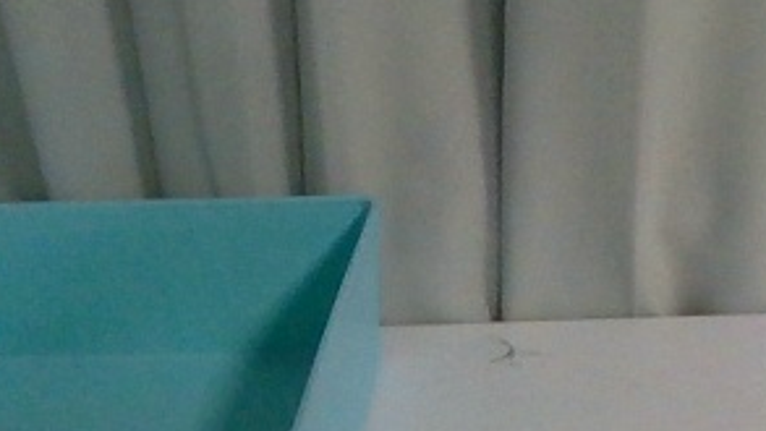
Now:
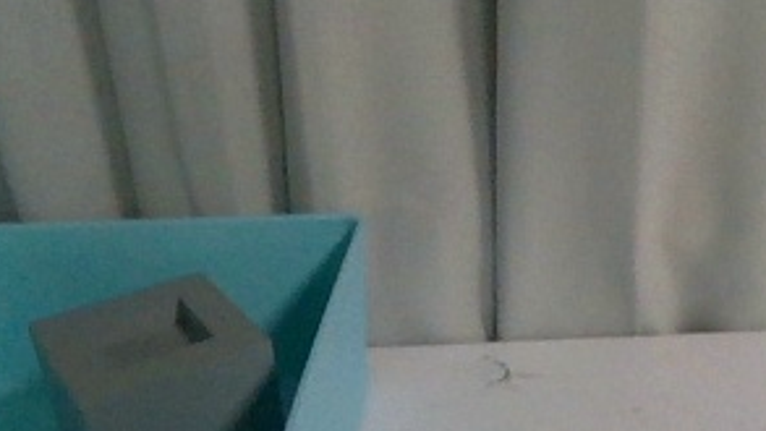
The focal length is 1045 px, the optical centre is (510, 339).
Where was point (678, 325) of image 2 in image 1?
[675, 308]
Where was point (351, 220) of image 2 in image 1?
[365, 201]
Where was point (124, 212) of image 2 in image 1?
[149, 193]
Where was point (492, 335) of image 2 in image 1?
[497, 316]
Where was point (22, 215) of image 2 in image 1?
[51, 195]
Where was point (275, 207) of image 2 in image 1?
[293, 190]
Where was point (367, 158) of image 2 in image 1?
[380, 142]
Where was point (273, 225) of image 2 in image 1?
[291, 206]
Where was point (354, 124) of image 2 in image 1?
[368, 109]
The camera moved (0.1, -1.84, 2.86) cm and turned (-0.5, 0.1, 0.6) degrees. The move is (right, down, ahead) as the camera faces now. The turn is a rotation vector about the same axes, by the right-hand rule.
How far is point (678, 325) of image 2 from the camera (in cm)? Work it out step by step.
Same point in image 1: (675, 308)
Lens distortion: small
With the camera's turn undone = (675, 308) rotated by (0.5, -0.1, -0.6) degrees = (673, 297)
Parallax in y = 297 − 325 = -28 px
Pixels from centre = 297 − 339 = -42 px
Depth = (focal length × move down − pixels from centre × move ahead) ÷ parallax = (1045 × (-1.84) − (-42) × 2.86) ÷ (-28) = (-1922.8 − (-120.12)) ÷ (-28) = -1802.68 ÷ (-28) = 64.4 cm
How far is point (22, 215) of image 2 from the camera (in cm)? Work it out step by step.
Same point in image 1: (51, 195)
Lens distortion: small
With the camera's turn undone = (51, 195) rotated by (0.5, -0.1, -0.6) degrees = (47, 190)
Parallax in x = 47 − 22 = 25 px
Pixels from centre = 47 − 510 = -463 px
Depth = (focal length × move right − pixels from centre × move ahead) ÷ parallax = (1045 × 0.1 − (-463) × 2.86) ÷ 25 = (104.5 − (-1324.18)) ÷ 25 = 1428.68 ÷ 25 = 57.1 cm
